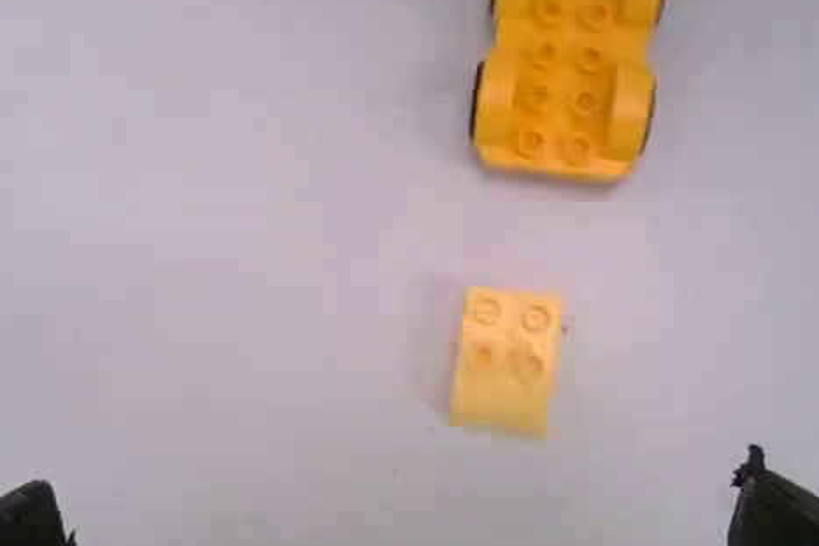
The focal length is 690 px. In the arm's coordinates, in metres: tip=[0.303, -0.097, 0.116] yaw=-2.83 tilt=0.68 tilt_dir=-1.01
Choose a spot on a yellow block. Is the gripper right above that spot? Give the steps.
Yellow block: at (509, 329)
Spot straight below the gripper: (481, 445)
Offset right in the picture ~ 0.011 m
Offset up in the picture ~ 0.038 m
Picture right, in the arm's axes = (cos(yaw), sin(yaw)) = (cos(-2.83), sin(-2.83)) = (-0.952, -0.307)
Picture up, in the arm's axes = (-sin(yaw), cos(yaw)) = (0.307, -0.952)
Move = offset right * picture right + offset up * picture up = 0.011 * (-0.952, -0.307) + 0.038 * (0.307, -0.952) = (0.001, -0.040) m
Goal = tip + move = (0.303, -0.097) + (0.001, -0.040) = (0.304, -0.137) m
Length of the move = sqrt(0.001**2 + (-0.040)**2) = 0.040 m
Lined up (within 0.02 m)? 0.040 >= 0.02, so no
